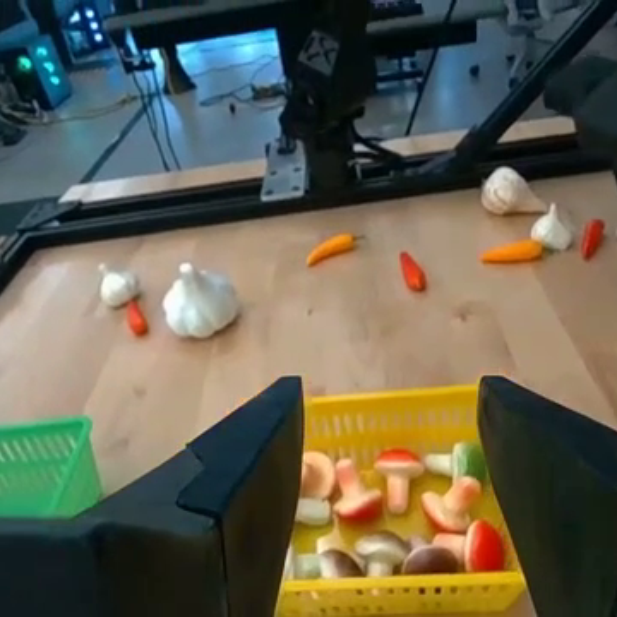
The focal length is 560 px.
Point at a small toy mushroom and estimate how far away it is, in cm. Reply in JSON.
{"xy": [398, 465], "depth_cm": 31.6}
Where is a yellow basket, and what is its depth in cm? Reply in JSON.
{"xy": [420, 420], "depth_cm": 32.3}
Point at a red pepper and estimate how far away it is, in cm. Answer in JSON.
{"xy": [410, 268], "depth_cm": 50.1}
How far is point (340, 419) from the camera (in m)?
0.325
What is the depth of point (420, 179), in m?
0.622
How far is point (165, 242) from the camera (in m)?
0.625
